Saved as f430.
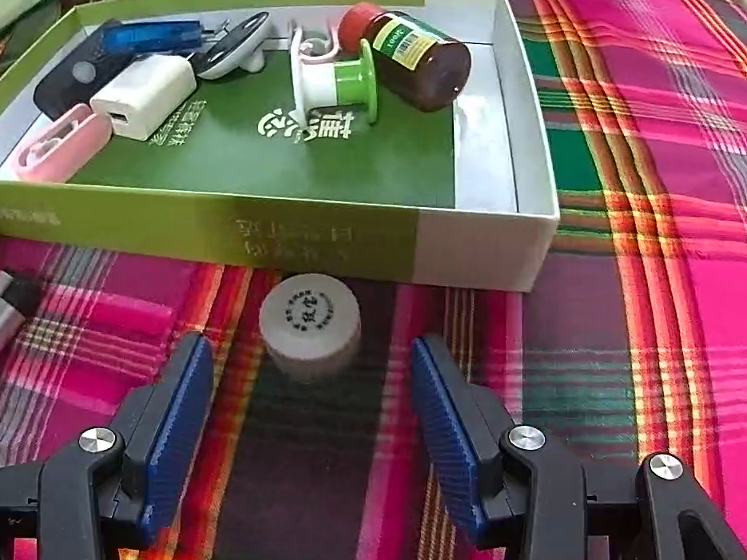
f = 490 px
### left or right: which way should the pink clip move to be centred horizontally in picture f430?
right

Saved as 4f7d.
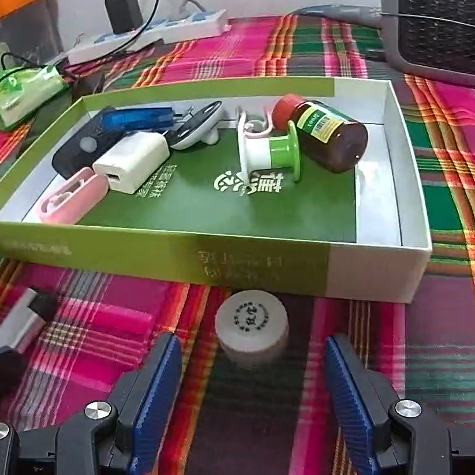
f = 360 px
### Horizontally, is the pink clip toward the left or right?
left

